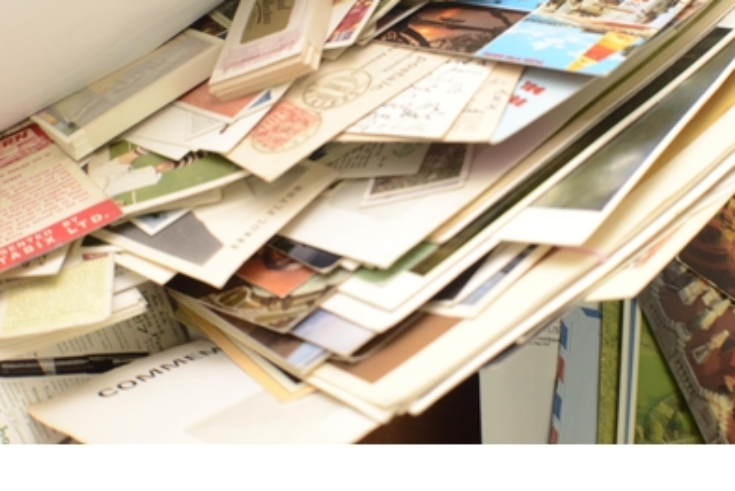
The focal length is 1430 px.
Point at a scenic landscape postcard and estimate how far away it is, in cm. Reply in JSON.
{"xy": [512, 38], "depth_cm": 60.8}
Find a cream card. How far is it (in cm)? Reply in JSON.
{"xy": [329, 105], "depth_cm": 59.4}
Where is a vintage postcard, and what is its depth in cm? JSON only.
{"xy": [396, 217], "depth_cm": 57.4}
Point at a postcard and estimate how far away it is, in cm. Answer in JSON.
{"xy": [633, 140], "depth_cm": 58.8}
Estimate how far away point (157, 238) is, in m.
0.59
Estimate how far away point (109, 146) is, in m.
0.62
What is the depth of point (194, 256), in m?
0.58
